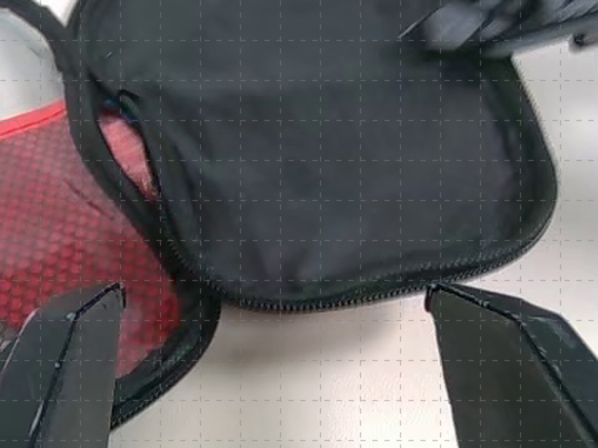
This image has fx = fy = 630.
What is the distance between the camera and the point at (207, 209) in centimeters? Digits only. 18.2
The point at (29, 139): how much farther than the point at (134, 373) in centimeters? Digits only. 5.5
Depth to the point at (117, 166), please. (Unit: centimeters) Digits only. 20.0
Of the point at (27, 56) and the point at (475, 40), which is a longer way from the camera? point at (27, 56)
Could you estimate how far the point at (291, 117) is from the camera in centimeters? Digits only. 20.3
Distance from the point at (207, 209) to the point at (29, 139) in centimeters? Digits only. 8.1
